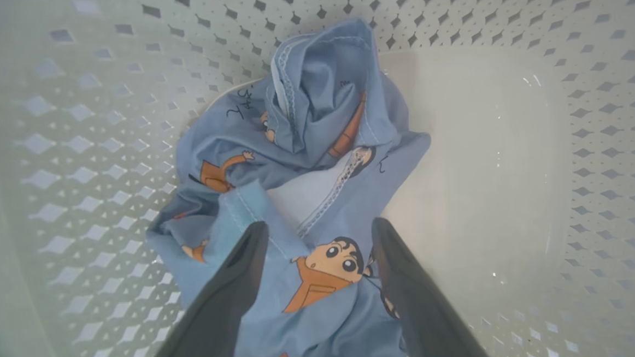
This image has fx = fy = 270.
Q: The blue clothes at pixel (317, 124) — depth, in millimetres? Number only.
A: 120
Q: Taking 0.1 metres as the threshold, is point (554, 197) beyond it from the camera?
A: Yes.
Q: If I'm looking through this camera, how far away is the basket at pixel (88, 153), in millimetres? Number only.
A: 121
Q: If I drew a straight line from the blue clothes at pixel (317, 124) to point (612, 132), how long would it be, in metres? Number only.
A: 0.145
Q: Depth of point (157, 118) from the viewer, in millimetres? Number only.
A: 148
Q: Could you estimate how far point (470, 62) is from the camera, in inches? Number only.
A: 6.1
